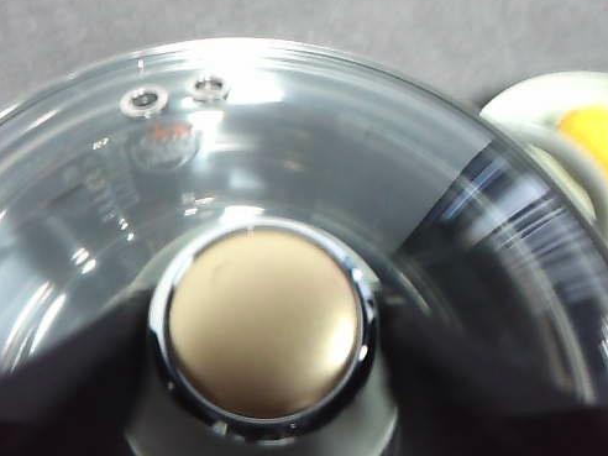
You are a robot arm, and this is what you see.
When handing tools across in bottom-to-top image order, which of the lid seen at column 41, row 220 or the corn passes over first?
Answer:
the lid
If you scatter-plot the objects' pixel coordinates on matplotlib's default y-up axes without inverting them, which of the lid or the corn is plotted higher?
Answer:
the lid
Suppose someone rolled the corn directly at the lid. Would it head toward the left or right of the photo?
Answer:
left
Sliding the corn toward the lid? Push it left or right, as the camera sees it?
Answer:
left
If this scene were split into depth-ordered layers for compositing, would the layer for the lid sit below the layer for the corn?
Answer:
no
